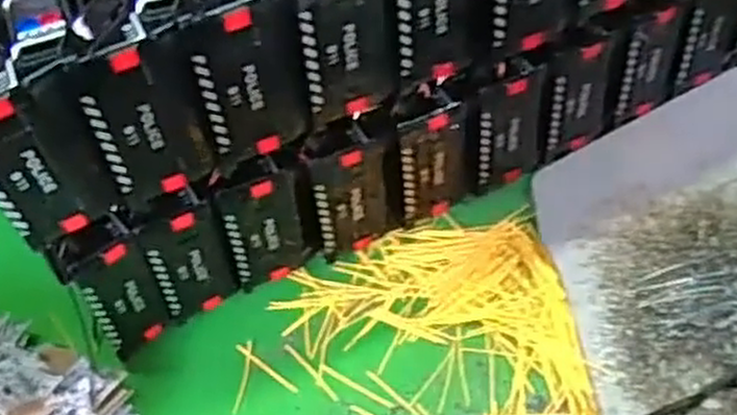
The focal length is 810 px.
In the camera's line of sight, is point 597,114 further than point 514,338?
Yes

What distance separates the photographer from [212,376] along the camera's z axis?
530 mm

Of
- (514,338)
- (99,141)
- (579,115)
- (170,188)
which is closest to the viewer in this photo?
(99,141)

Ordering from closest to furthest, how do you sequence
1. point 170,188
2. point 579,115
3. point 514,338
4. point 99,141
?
point 99,141 < point 170,188 < point 514,338 < point 579,115

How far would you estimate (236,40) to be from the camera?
0.393m

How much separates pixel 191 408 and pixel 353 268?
14.8 centimetres

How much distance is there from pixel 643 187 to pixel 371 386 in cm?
24.1

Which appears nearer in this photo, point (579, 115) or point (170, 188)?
point (170, 188)

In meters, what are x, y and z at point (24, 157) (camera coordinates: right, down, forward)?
(-0.169, -0.024, 0.385)

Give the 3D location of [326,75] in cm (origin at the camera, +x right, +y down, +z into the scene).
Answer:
(-2.3, -7.2, 43.9)

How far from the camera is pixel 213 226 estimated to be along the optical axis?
494 mm

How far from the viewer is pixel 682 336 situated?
20.35 inches

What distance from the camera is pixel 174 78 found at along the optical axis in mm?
392

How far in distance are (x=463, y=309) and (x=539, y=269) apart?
59 millimetres

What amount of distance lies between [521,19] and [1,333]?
0.394 meters

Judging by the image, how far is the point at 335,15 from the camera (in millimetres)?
414

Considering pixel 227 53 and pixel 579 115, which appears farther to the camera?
pixel 579 115

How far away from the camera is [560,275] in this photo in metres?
0.559

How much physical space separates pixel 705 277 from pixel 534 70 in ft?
0.550

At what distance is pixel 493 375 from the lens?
519 millimetres

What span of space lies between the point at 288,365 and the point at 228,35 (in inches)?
9.34

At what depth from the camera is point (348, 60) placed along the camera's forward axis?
43.8 centimetres

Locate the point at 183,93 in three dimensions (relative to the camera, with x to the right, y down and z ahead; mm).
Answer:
(-93, -57, 400)
